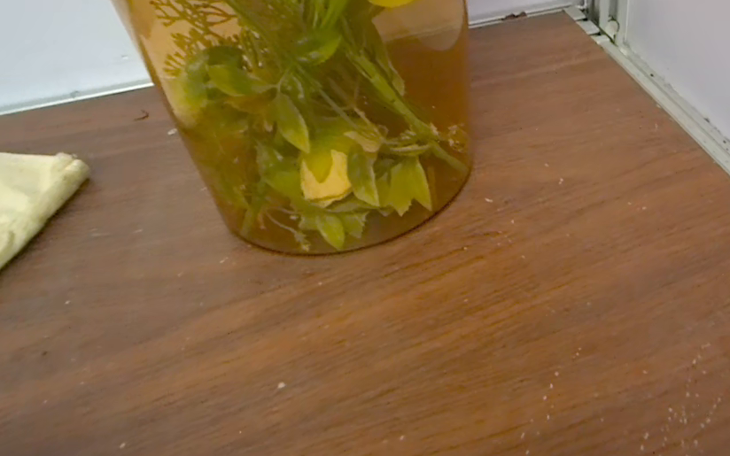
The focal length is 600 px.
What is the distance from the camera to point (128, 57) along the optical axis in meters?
0.488

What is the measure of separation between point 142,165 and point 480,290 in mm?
233

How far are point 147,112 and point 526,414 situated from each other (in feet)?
1.103

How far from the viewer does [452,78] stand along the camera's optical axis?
297 millimetres

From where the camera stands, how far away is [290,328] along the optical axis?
292 mm

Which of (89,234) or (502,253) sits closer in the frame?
(502,253)

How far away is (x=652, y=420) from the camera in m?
0.219

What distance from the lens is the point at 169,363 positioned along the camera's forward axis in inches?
11.47

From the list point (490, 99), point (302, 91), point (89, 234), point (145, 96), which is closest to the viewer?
point (302, 91)

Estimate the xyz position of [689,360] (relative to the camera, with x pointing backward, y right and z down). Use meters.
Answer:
(-0.233, 0.138, 0.054)

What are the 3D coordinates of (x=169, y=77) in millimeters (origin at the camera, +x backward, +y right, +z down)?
(-286, -79, -62)

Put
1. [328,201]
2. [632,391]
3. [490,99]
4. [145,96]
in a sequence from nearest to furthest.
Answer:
[632,391]
[328,201]
[490,99]
[145,96]

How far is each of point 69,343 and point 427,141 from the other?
0.178 metres

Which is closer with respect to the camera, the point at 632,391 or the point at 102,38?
the point at 632,391

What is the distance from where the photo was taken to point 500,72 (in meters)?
0.439

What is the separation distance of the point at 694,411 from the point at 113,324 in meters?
0.258

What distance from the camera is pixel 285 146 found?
0.286m

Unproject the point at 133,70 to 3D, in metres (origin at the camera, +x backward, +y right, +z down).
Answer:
(-0.493, -0.161, -0.110)

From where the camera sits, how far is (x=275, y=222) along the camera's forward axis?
31.4 centimetres

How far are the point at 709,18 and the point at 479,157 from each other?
181 millimetres

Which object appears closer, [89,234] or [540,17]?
[89,234]

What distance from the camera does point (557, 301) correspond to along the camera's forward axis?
0.270 m

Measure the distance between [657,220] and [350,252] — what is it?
0.163m
